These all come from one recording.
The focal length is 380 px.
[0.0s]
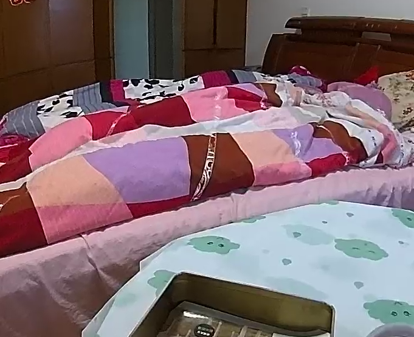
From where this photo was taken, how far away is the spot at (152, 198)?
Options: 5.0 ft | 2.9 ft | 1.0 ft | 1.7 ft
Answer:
2.9 ft
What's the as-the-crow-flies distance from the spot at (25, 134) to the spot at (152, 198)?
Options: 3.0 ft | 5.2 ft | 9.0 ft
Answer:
3.0 ft
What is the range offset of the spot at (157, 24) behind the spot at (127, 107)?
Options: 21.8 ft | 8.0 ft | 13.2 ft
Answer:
8.0 ft
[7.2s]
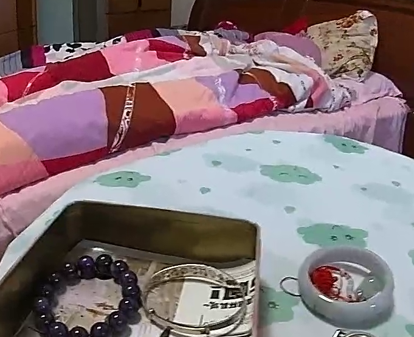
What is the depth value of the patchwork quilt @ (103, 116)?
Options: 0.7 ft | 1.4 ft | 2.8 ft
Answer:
2.8 ft
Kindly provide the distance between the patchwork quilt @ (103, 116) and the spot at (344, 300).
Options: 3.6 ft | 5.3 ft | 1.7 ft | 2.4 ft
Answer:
2.4 ft
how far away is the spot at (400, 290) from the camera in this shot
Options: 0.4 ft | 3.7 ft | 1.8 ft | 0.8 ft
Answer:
0.8 ft
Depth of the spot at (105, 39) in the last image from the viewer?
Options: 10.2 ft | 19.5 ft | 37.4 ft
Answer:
10.2 ft
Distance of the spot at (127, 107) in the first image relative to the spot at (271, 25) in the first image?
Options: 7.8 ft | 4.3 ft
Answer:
7.8 ft
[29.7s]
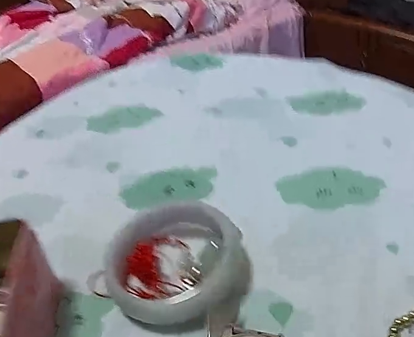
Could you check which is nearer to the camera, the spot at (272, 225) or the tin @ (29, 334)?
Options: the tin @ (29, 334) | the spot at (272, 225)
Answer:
the tin @ (29, 334)
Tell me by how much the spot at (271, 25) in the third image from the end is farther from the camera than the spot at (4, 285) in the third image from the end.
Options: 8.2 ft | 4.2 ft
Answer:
8.2 ft
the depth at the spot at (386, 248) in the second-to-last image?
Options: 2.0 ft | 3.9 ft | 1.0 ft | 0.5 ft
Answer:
1.0 ft
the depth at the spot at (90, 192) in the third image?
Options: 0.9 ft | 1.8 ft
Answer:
0.9 ft
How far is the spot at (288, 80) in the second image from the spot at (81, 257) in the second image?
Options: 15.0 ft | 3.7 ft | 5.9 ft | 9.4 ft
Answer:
3.7 ft
